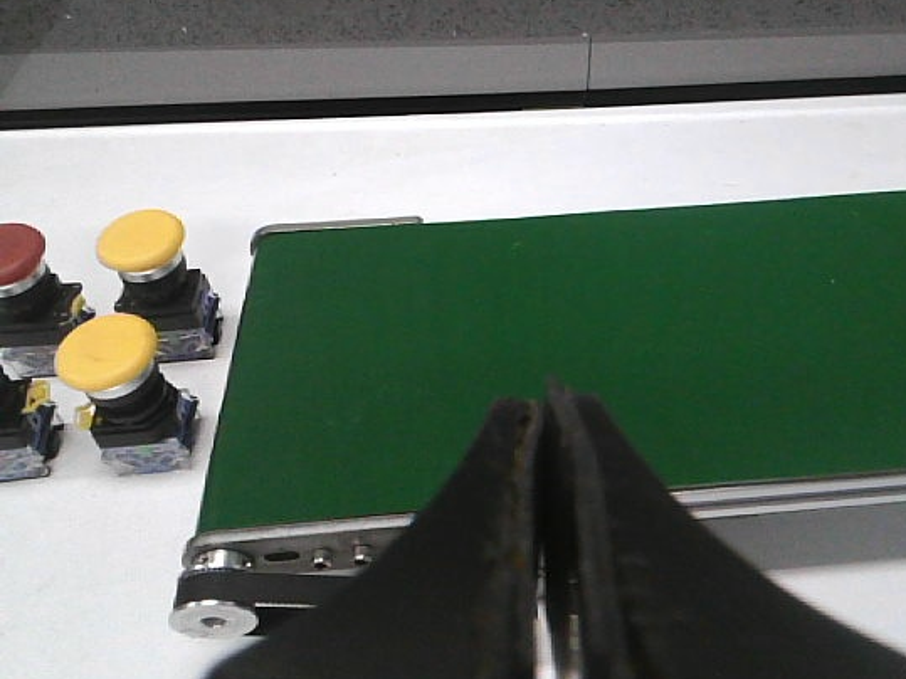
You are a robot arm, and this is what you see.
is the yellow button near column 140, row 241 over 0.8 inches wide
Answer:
Yes
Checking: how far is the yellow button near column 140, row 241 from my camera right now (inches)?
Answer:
14.8 inches
